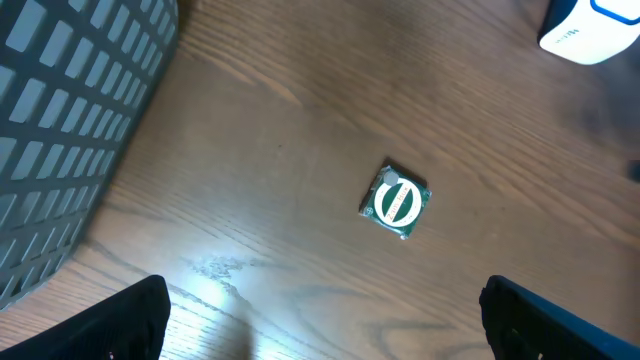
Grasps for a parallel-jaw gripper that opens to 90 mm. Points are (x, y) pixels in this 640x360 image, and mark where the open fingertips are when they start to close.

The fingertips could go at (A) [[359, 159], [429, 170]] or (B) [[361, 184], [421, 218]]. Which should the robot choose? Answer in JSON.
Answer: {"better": "B", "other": "slips"}

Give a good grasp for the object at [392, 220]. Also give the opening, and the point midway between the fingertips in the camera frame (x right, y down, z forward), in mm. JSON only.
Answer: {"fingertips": [[382, 236], [402, 168]], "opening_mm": 86, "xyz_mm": [84, 26, 395]}

